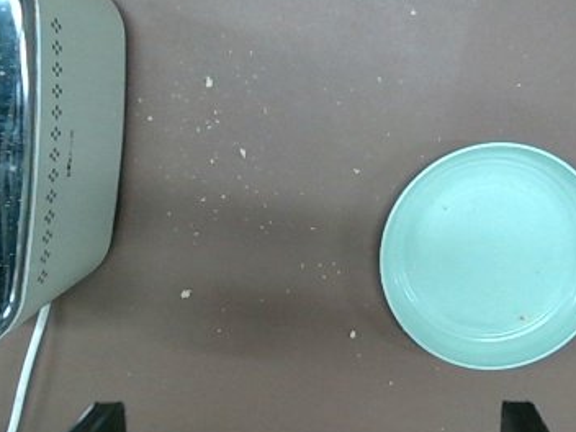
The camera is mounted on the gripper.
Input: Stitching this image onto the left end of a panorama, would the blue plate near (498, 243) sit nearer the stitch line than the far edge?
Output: Yes.
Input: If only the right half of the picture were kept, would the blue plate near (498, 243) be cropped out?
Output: No.
